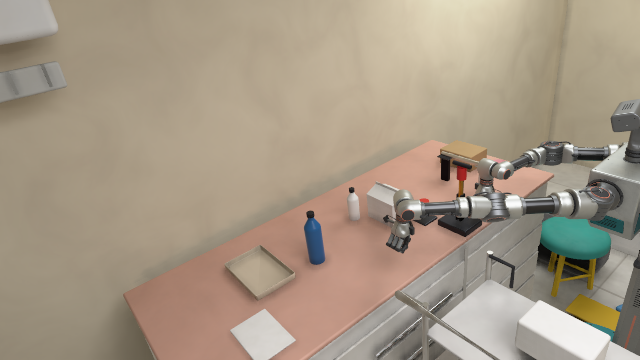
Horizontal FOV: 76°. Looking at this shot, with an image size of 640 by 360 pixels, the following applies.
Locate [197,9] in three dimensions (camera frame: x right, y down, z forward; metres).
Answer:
(-0.535, -0.744, 1.801)

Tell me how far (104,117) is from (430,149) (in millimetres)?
1977

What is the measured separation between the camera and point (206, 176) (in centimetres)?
206.8

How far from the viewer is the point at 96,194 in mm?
1772

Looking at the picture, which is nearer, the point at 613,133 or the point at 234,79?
the point at 234,79

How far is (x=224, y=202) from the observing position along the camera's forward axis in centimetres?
217.8

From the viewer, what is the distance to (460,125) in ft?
10.917

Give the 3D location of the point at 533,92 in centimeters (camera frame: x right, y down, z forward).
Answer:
(202.9, -83.1, 392.2)

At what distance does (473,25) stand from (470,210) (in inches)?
81.34

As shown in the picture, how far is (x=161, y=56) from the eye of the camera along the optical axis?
5.799 feet

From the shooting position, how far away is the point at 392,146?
2885mm

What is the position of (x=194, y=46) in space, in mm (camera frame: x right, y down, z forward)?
(-560, -595, 1841)

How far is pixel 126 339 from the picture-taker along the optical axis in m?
2.064

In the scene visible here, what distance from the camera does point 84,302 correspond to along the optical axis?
1879mm

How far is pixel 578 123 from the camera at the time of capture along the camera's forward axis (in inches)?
162.67

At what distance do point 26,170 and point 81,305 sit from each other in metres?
0.672

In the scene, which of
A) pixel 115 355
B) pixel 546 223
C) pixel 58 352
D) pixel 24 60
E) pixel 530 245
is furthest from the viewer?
pixel 546 223

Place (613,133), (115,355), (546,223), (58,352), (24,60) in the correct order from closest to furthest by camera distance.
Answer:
(24,60) → (58,352) → (115,355) → (546,223) → (613,133)

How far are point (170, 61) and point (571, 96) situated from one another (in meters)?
3.902

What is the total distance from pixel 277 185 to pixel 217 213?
0.381m

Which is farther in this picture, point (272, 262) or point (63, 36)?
point (272, 262)

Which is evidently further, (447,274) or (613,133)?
(613,133)

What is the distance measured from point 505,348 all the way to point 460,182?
2.428 feet
